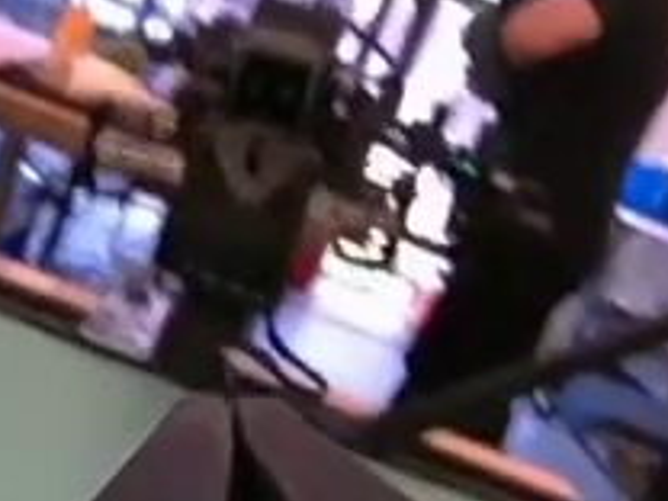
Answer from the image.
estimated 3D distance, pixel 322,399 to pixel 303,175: 0.294 metres
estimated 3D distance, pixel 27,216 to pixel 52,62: 0.346 metres
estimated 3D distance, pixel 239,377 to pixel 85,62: 1.681 metres
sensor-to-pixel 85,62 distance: 2.289 metres
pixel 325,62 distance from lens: 0.625 metres
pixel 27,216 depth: 2.232 metres
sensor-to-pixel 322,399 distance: 0.829 metres
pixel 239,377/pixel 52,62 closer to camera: Pixel 239,377
